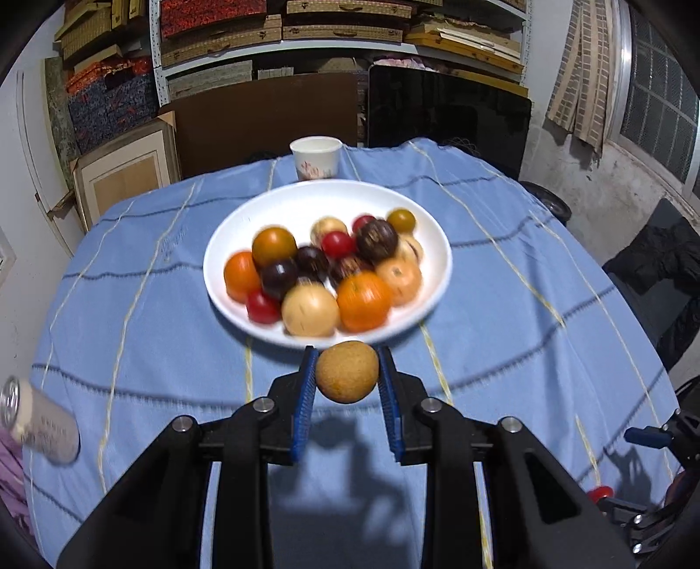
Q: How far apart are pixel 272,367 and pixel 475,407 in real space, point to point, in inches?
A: 6.7in
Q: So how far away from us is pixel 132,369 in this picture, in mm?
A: 192mm
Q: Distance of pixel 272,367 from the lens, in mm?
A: 209mm
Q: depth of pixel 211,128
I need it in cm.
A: 90.7cm
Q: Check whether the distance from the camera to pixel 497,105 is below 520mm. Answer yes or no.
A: no
